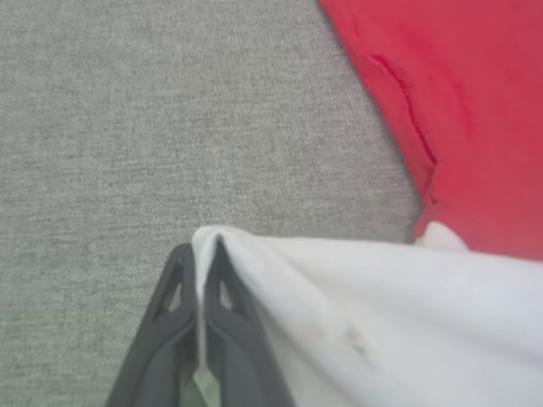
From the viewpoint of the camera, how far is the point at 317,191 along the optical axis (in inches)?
5.02

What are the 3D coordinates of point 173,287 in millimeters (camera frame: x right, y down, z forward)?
(-21, 18, 85)

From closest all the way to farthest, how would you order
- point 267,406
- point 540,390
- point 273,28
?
1. point 267,406
2. point 540,390
3. point 273,28

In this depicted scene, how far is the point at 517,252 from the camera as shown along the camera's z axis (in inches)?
4.78

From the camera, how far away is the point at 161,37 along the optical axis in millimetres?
157

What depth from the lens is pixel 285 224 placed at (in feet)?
0.397

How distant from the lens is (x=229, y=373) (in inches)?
2.64

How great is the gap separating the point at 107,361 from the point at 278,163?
75 millimetres

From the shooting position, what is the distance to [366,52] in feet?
0.509

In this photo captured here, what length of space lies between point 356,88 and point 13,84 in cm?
12.1

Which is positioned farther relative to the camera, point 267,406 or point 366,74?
point 366,74

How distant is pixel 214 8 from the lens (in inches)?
6.58

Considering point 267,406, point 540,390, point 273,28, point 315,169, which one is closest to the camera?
point 267,406

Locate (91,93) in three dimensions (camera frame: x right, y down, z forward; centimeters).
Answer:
(-6.2, -3.8, 14.0)

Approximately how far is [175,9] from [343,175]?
0.320ft

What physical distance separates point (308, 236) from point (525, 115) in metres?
0.090

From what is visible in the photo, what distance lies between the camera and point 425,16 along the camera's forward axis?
17.3cm

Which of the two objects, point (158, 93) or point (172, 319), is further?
point (158, 93)

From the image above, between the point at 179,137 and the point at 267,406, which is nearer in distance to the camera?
the point at 267,406

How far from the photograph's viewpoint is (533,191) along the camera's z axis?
0.438 feet

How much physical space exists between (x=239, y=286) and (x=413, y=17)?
0.139 m

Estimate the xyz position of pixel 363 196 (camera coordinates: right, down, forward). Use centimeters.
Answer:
(2.7, -0.2, 12.8)

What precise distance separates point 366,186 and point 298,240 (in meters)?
0.033
